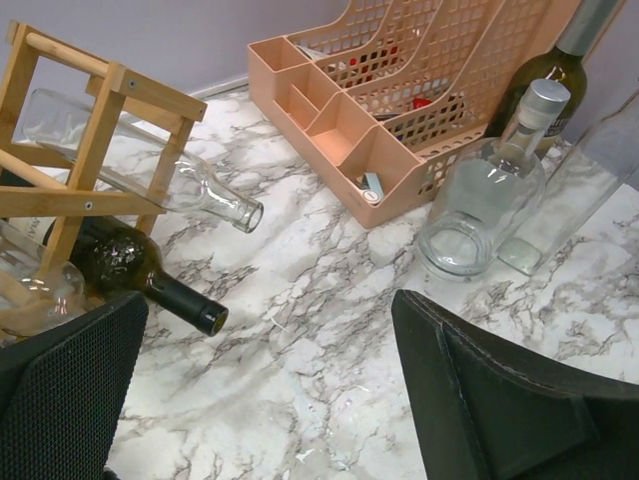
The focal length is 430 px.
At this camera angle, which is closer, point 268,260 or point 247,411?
point 247,411

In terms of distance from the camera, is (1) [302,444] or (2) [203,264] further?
(2) [203,264]

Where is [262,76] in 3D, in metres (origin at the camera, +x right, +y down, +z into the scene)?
(-0.086, -0.242, 0.639)

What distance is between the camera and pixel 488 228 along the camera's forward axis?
0.471 m

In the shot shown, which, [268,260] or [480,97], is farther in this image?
[480,97]

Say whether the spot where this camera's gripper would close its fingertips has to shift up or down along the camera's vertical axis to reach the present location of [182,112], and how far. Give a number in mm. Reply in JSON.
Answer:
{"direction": "up", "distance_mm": 141}

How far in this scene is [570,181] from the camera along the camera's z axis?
0.456 metres

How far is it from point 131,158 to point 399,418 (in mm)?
357

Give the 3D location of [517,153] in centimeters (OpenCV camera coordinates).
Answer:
(18.3, -8.0, 41.5)

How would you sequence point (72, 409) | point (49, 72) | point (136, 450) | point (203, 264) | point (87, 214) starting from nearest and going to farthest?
point (72, 409)
point (87, 214)
point (136, 450)
point (203, 264)
point (49, 72)

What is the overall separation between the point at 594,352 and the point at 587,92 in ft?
1.455

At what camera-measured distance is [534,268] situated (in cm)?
55.3

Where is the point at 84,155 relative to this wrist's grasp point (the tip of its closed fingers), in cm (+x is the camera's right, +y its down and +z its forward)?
(-16.9, -8.8, 18.2)

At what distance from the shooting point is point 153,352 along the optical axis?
0.432m

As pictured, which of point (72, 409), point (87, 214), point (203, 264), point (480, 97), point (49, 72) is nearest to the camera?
point (72, 409)

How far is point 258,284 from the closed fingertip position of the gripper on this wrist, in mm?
353

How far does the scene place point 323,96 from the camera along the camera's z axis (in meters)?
0.632

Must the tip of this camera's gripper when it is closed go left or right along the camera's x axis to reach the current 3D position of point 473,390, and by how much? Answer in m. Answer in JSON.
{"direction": "right", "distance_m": 0.050}

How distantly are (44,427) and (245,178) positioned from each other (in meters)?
0.533

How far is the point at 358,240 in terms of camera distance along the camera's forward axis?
553 mm

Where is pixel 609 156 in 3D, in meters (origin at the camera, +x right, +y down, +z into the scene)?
(0.268, -0.077, 0.418)

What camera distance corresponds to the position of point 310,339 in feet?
1.519

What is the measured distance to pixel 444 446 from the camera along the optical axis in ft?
0.349

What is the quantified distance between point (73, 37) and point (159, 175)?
316mm

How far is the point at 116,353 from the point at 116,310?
1.2 cm

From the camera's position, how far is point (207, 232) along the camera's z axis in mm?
534

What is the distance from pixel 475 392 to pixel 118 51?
0.665m
